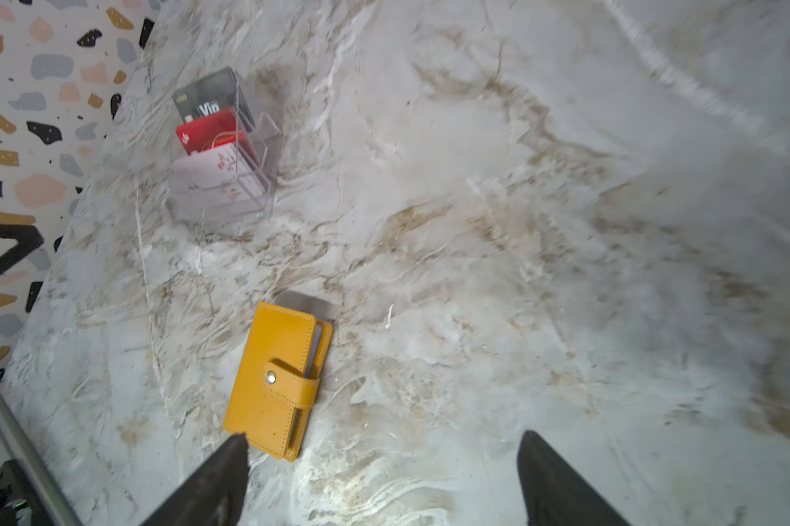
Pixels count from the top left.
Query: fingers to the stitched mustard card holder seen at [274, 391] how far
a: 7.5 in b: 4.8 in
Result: a
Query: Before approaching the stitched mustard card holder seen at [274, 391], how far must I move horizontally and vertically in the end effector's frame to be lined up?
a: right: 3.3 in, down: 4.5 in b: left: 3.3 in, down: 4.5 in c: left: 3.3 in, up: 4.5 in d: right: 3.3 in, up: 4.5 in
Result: b
